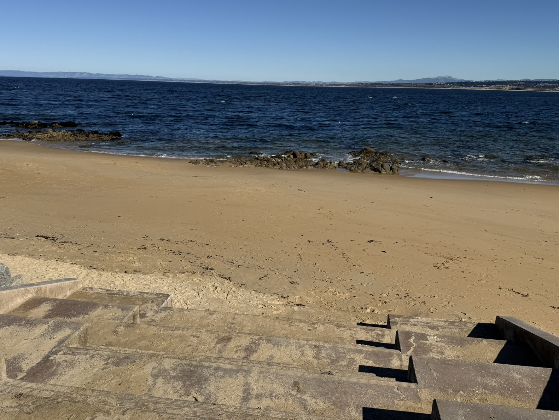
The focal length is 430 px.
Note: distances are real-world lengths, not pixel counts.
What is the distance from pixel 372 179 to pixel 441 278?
8.93m

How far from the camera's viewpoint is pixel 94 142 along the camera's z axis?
23.5m

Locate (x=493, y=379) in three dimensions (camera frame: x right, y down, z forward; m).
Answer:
(1.54, 1.22, 3.14)

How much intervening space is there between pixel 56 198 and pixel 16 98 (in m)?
49.6

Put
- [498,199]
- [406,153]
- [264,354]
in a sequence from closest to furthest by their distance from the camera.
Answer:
[264,354]
[498,199]
[406,153]

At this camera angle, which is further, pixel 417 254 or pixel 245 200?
pixel 245 200

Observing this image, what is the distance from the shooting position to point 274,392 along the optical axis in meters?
2.93

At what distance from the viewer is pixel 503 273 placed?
24.0ft

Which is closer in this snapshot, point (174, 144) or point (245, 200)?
point (245, 200)

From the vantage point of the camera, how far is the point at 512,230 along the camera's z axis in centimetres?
957

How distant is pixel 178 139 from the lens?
25.2m

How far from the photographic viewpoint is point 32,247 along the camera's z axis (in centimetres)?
729

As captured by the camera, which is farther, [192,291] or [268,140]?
[268,140]

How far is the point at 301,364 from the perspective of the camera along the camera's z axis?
360cm

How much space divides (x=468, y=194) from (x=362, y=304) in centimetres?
873

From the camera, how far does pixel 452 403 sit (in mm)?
2518

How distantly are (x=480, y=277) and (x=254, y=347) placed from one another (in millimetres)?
4874

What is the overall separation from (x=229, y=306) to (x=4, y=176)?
35.0ft

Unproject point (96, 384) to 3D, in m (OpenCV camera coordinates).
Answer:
(-1.25, 1.19, 2.91)

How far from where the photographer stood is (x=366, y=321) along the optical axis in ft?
18.1

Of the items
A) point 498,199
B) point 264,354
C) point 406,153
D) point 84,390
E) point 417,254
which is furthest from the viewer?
point 406,153

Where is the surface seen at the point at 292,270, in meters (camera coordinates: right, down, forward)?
(0.21, 0.99, 7.08)

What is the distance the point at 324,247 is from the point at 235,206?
3.24 m
